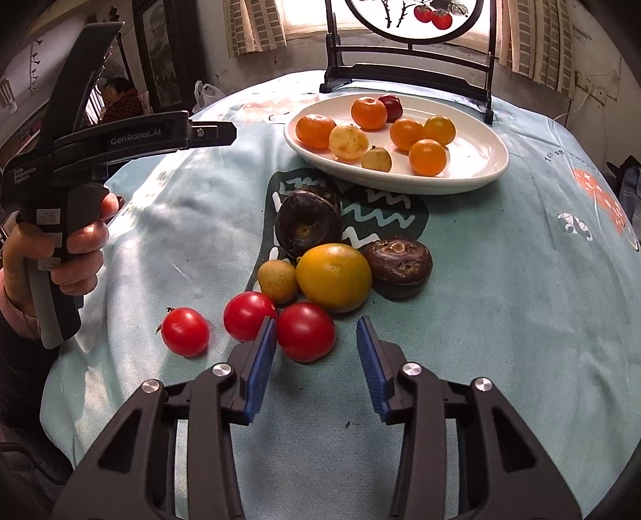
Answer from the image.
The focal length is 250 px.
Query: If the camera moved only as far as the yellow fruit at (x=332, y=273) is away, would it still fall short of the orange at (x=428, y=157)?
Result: Yes.
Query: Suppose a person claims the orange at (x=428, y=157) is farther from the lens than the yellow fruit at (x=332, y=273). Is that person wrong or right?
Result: Right.
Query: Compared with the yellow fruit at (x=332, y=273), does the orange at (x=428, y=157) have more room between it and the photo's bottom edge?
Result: Yes.
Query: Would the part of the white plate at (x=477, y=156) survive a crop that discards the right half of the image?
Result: No.
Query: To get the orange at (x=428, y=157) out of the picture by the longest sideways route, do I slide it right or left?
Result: Left.
